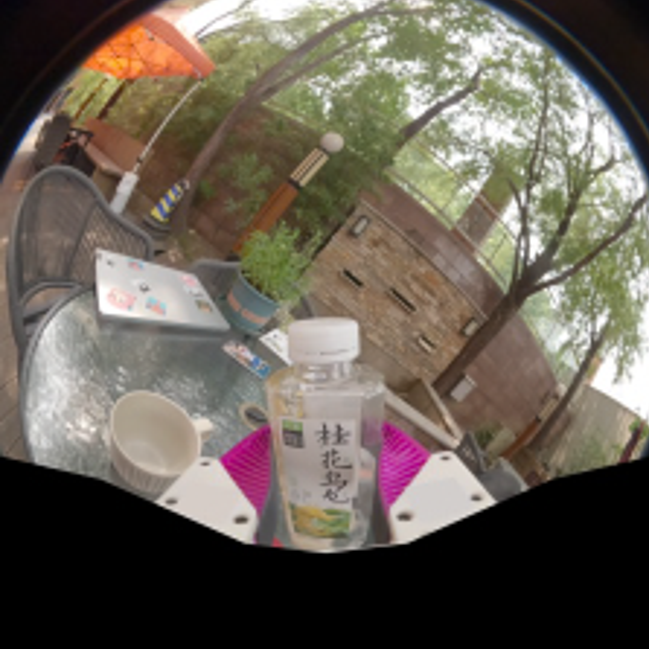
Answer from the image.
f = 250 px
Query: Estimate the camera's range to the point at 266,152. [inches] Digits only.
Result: 99.5
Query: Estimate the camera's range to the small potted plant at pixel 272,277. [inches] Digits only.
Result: 22.8
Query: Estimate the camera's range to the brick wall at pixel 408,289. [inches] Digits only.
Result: 129.2
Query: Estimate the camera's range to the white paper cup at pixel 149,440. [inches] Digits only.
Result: 7.7
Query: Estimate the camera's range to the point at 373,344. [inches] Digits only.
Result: 137.2
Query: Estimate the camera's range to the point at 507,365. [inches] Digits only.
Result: 143.1
